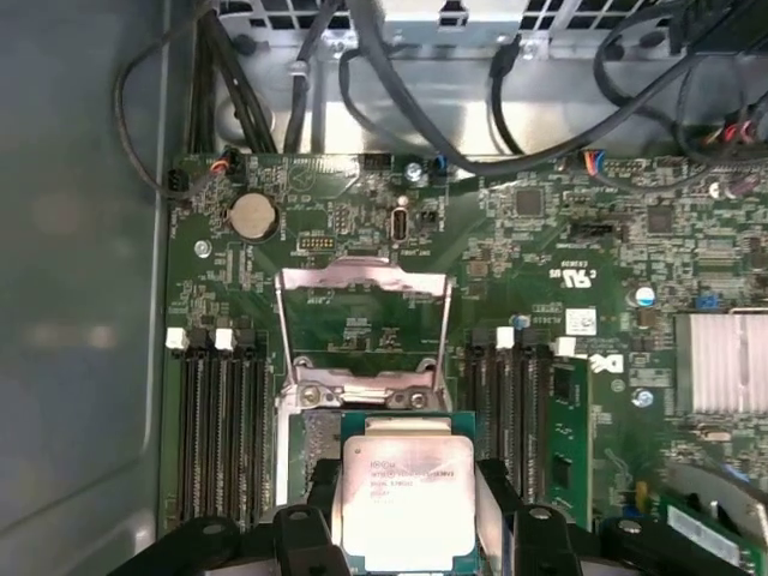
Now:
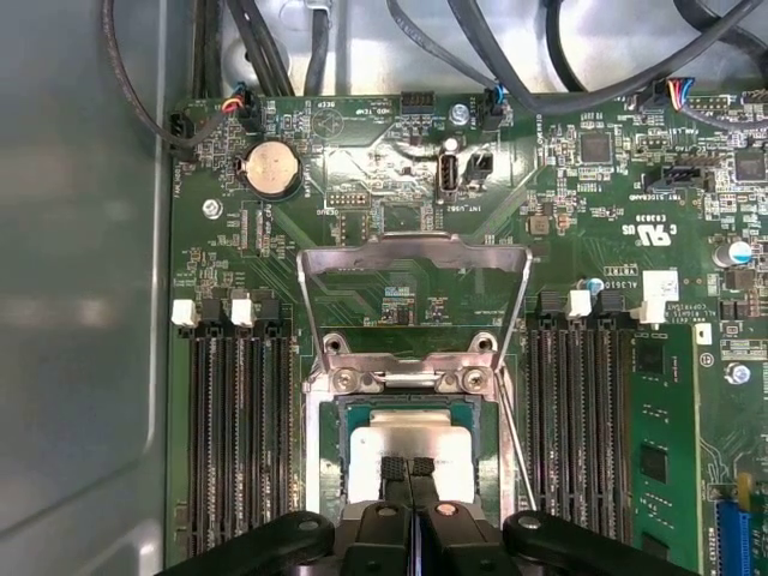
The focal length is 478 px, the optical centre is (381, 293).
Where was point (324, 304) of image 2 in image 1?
[296, 331]
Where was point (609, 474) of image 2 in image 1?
[530, 481]
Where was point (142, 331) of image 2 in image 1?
[141, 353]
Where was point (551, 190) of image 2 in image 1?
[490, 238]
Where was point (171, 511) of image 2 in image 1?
[162, 503]
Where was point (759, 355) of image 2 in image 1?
[662, 382]
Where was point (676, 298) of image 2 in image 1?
[594, 332]
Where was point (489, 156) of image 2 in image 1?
[434, 211]
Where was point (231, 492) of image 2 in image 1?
[213, 488]
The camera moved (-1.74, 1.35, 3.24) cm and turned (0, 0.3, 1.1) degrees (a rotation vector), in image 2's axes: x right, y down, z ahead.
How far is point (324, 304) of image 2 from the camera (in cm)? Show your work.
Match in image 1: (296, 331)
Lens distortion: small
Without the rotation = (296, 331) rotated by (0, -0.3, -1.1) degrees = (294, 333)
Disparity in x = 294 - 324 = -30 px
Pixels from centre = 294 - 381 = -87 px
Depth = (focal length * move right - pixels from centre * move ahead) / disparity = (478 * (-1.74) - (-87) * 3.24) / (-30) = (-831.72 - (-281.88)) / (-30) = -549.84 / (-30) = 18.3 cm
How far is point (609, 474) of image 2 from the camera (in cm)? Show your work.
Match in image 1: (530, 481)
Lens distortion: small
Without the rotation = (530, 481) rotated by (0, -0.3, -1.1) degrees = (531, 478)
Disparity in x = 531 - 609 = -78 px
Pixels from centre = 531 - 381 = 150 px
Depth = (focal length * move right - pixels from centre * move ahead) / disparity = (478 * (-1.74) - 150 * 3.24) / (-78) = (-831.72 - 486) / (-78) = -1317.72 / (-78) = 16.9 cm
